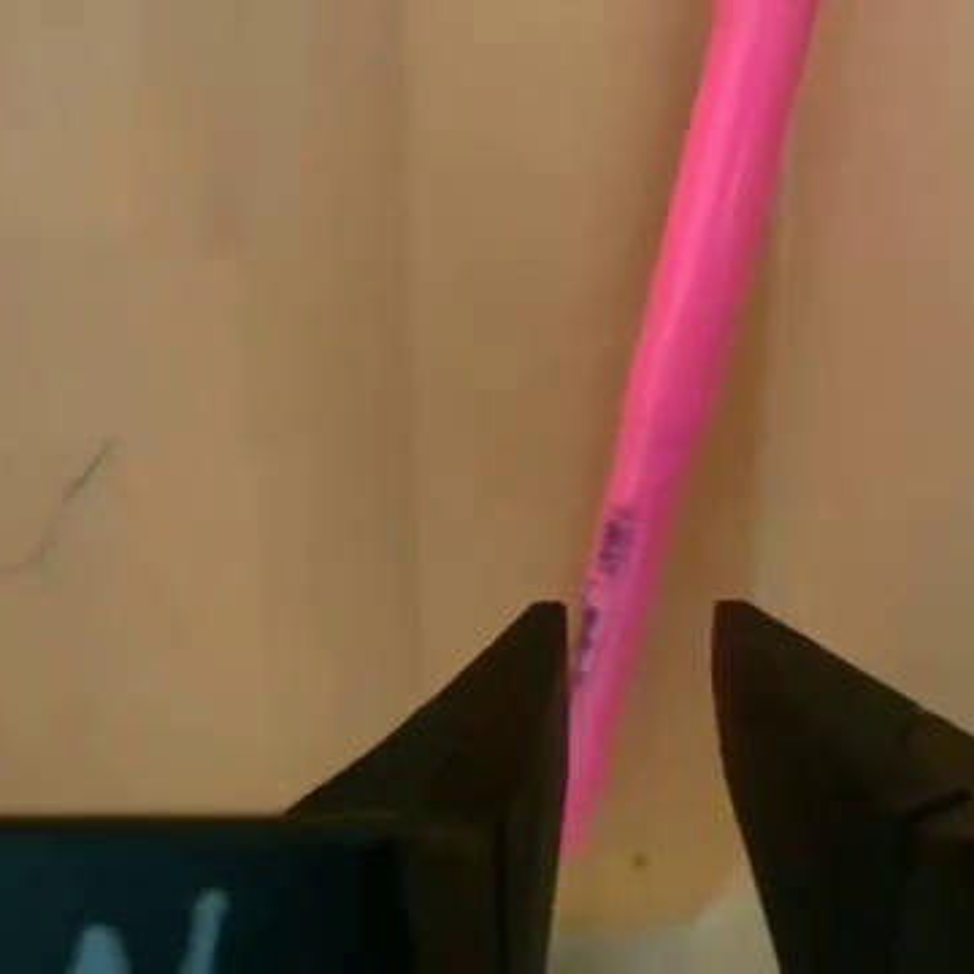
Q1. Tell me the horizontal and vertical moves to align the end effector with the pink marker near <683, 353>.
(A) right by 4 mm, then down by 35 mm (B) right by 4 mm, then up by 35 mm
A1. (B) right by 4 mm, then up by 35 mm

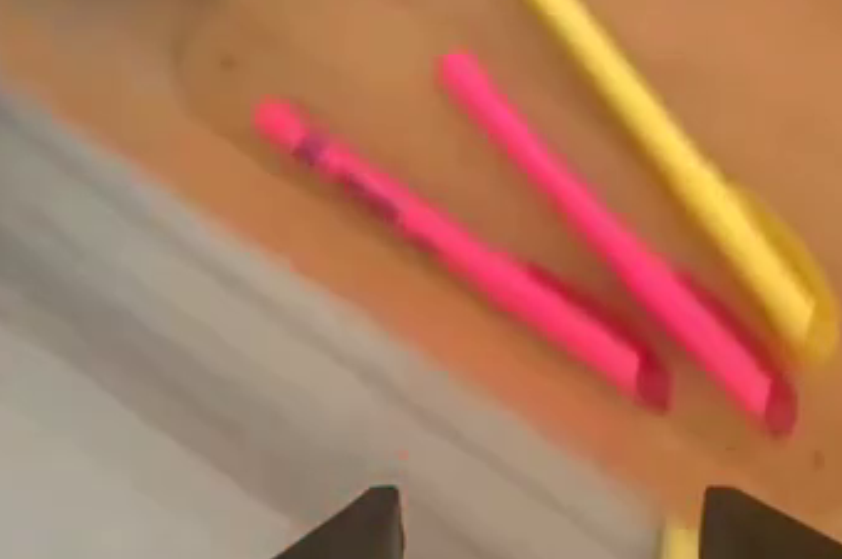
Q2. Tell me the horizontal and vertical moves to align the end effector with the yellow marker near <674, 154>.
(A) left by 41 mm, then down by 39 mm (B) right by 41 mm, then down by 39 mm (C) left by 41 mm, then up by 39 mm (D) right by 41 mm, then up by 39 mm
A2. (D) right by 41 mm, then up by 39 mm

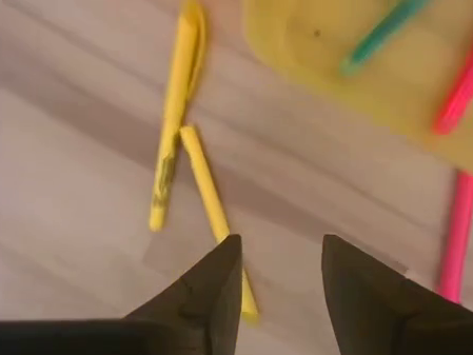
Q3. Tell me the horizontal and vertical moves to align the end effector with the yellow tray near <413, 105>.
(A) right by 77 mm, then up by 35 mm (B) left by 77 mm, then down by 35 mm (C) left by 77 mm, then up by 35 mm (D) right by 77 mm, then down by 35 mm
A3. (A) right by 77 mm, then up by 35 mm

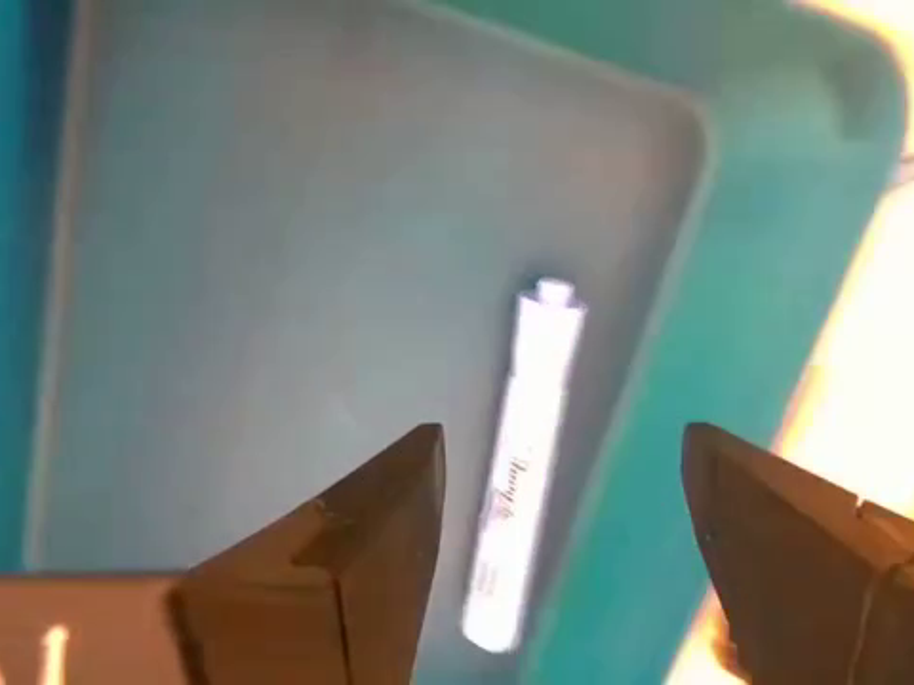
Q4. Tell me the horizontal and vertical moves to align the end effector with the blue marker.
(A) left by 9 mm, then up by 46 mm (B) left by 9 mm, then down by 46 mm
A4. (B) left by 9 mm, then down by 46 mm

